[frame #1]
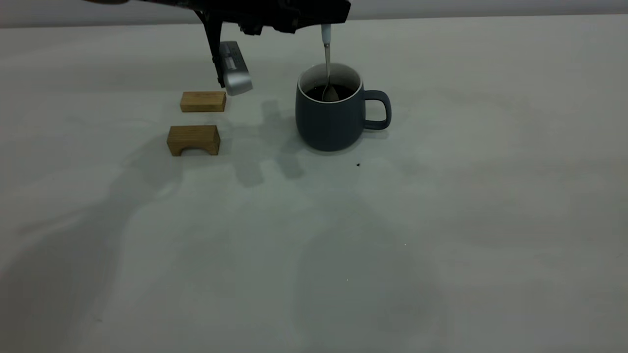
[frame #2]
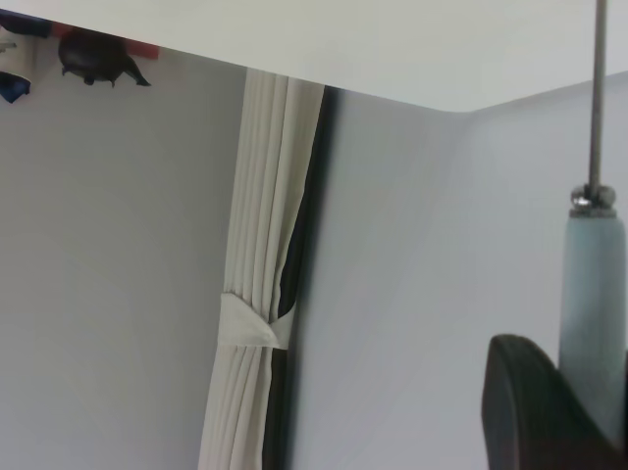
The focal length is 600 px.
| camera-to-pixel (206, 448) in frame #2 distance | 4.1 ft |
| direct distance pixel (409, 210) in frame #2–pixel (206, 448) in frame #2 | 2.4 ft |
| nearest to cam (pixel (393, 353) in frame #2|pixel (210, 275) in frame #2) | Pixel (393, 353) in frame #2 |
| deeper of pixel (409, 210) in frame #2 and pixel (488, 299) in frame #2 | Pixel (409, 210) in frame #2 |
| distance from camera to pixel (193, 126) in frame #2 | 4.5 ft |
